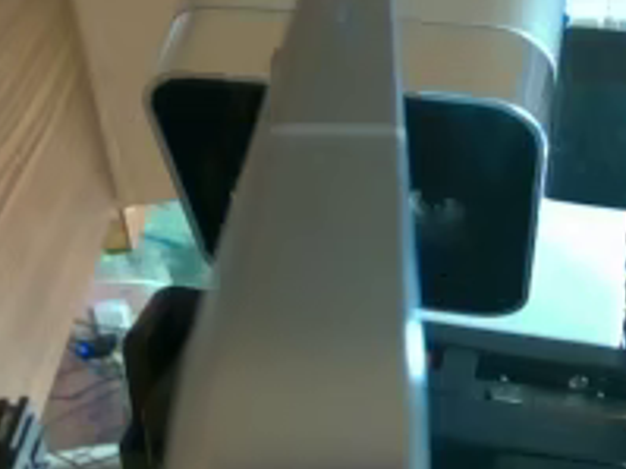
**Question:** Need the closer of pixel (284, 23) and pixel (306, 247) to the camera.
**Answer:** The closer one is pixel (306, 247).

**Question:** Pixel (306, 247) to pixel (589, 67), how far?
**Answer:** About 47 millimetres.

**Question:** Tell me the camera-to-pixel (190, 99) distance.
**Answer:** I'd say 107 millimetres.

